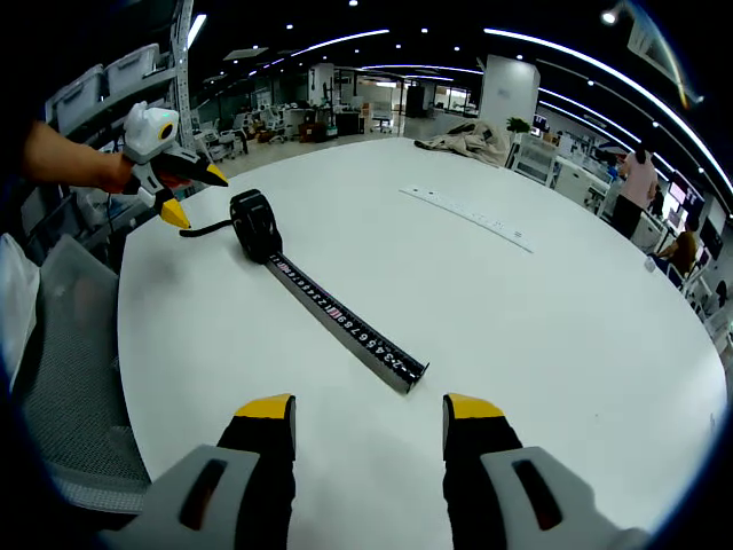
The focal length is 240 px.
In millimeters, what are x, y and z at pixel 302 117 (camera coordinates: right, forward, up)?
(-1417, 4106, 3483)

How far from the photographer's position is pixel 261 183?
523 mm

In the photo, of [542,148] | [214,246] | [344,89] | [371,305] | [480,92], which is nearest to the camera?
[371,305]

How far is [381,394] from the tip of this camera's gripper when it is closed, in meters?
0.070

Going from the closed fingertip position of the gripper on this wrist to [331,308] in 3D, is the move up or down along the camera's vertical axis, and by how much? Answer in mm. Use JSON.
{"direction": "up", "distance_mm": 36}

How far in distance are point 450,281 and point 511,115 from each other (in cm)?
572.7

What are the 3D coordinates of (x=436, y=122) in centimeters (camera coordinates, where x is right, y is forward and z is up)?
(35.5, 105.3, 85.7)

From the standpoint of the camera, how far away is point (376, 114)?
15.554 feet

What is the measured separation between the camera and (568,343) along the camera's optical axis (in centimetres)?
22.0

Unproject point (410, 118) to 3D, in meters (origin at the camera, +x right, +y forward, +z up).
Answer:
(1.003, 4.988, 4.092)

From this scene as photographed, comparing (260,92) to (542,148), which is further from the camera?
(260,92)

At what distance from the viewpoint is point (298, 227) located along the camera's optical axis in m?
0.367

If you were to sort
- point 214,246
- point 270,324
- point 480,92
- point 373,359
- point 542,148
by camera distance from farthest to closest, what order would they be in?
1. point 480,92
2. point 542,148
3. point 214,246
4. point 270,324
5. point 373,359

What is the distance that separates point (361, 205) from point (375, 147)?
20.69 inches

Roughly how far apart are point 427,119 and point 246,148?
430.6cm

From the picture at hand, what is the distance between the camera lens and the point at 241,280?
278 millimetres

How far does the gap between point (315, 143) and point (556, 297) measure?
4.584m

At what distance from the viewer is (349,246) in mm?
332

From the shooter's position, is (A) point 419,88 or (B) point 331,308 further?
(A) point 419,88

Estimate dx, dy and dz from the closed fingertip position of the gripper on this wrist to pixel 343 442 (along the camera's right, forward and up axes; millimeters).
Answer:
(-25, 31, -61)

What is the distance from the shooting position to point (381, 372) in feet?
0.644

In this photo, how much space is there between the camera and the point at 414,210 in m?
0.422

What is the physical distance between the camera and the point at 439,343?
22.6 cm

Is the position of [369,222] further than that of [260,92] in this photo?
No

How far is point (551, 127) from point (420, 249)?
22.245 feet

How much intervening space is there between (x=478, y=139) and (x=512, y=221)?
0.694 meters

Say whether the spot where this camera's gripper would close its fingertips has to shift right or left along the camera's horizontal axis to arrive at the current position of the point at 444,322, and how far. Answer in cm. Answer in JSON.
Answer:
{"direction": "right", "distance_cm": 7.4}
